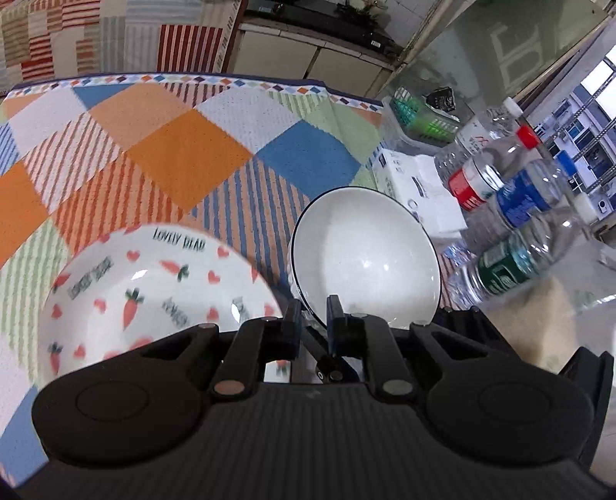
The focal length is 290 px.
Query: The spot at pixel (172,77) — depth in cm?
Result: Roughly 37.6 cm
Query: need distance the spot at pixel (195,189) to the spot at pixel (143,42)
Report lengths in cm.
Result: Roughly 101.3 cm
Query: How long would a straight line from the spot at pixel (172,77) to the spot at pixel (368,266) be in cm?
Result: Roughly 42.2 cm
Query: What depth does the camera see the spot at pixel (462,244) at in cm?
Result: Roughly 35.3 cm
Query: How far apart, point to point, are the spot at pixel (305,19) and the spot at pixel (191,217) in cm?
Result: Roughly 111.6 cm
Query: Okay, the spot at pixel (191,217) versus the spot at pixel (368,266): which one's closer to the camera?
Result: The spot at pixel (368,266)
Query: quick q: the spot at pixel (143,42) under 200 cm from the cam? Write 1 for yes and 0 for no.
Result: 1
